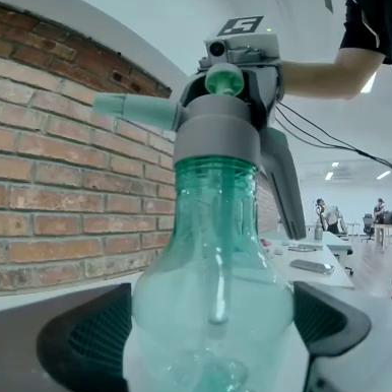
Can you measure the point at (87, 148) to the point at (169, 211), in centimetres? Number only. 34.1
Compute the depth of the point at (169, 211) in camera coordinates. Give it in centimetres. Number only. 58.2
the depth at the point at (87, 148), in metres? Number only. 0.369
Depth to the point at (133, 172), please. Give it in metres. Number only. 0.475
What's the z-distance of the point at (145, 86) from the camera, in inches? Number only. 20.0
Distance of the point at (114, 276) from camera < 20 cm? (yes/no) No
